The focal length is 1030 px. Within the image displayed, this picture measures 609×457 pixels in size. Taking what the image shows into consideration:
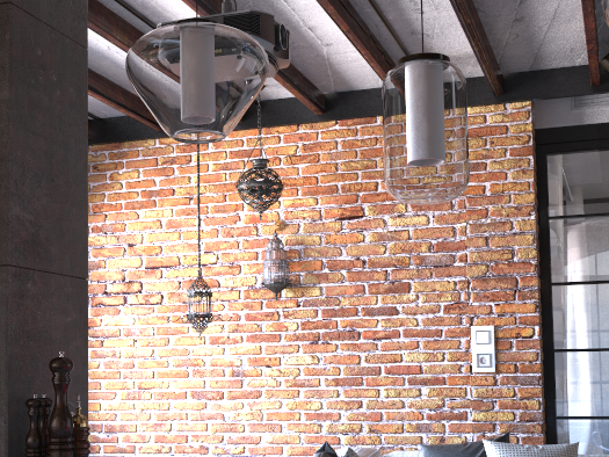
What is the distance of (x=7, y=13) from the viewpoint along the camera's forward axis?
103 inches

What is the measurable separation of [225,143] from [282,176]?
43 cm

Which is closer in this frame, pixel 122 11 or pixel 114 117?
pixel 122 11

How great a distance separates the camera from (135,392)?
6301 mm

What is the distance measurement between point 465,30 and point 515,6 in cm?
27

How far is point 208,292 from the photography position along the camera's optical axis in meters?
5.93

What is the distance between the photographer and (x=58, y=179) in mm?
2789

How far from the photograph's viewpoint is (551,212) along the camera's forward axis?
592 centimetres

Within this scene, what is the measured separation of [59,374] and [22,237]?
1.27 ft

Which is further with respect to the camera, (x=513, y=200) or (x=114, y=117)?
(x=114, y=117)

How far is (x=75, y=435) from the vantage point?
249 cm

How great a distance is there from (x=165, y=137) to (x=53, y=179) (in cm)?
371

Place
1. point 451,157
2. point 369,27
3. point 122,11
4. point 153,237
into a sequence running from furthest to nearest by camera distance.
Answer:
point 153,237, point 369,27, point 122,11, point 451,157

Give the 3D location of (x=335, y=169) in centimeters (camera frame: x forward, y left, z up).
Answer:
(611, -18, 34)

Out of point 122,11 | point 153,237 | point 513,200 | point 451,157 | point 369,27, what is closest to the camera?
point 451,157

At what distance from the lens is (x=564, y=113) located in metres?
5.94

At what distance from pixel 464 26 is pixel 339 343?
2087 mm

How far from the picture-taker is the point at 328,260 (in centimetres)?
605

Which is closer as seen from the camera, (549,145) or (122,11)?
(122,11)

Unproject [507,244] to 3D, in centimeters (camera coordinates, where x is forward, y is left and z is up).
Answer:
(576, -112, -9)

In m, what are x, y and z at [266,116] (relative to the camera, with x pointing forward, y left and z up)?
(6.24, 0.23, 0.67)

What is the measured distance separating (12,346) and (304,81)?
11.5 feet

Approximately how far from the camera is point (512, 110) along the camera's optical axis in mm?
5864
